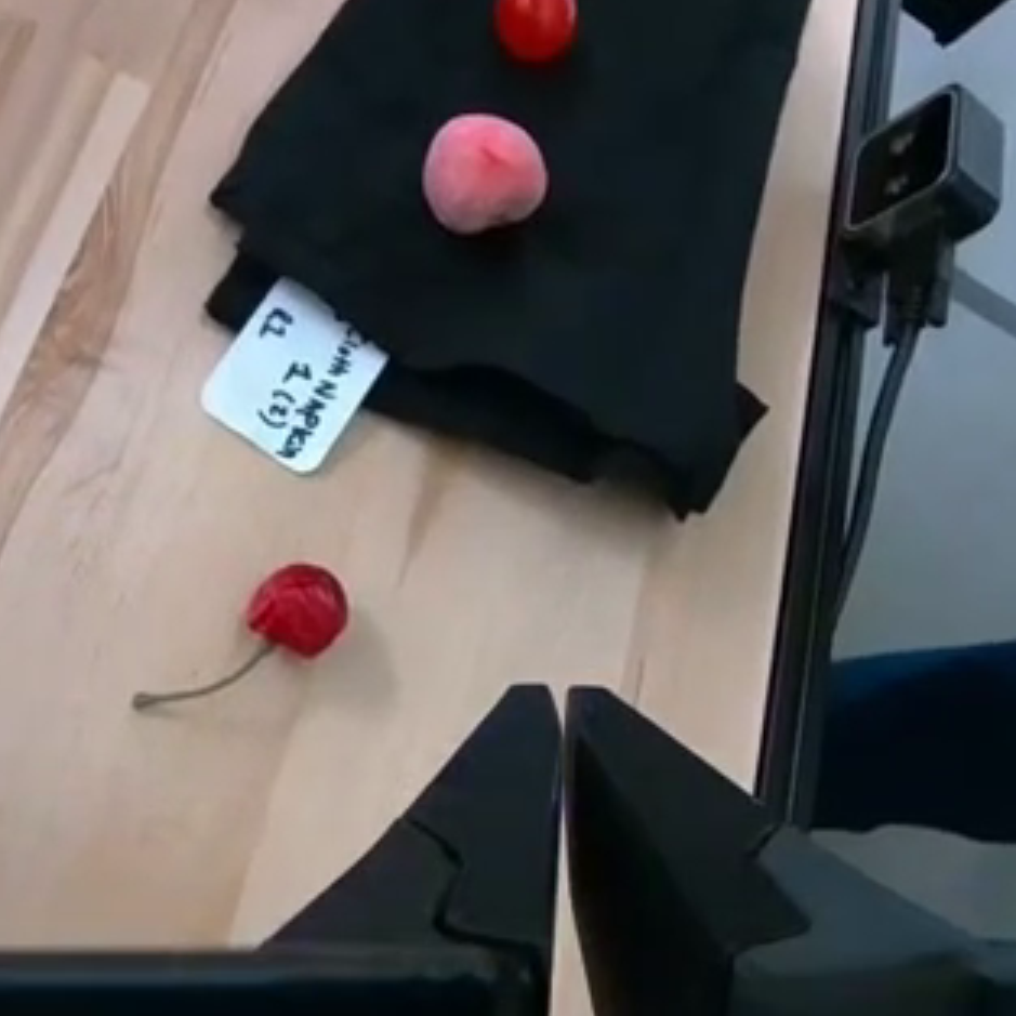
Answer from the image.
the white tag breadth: 3.5 centimeters
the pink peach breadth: 3.4 centimeters
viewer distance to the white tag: 27.9 centimeters
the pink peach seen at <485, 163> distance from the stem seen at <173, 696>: 16.4 centimeters
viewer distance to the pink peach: 28.9 centimeters
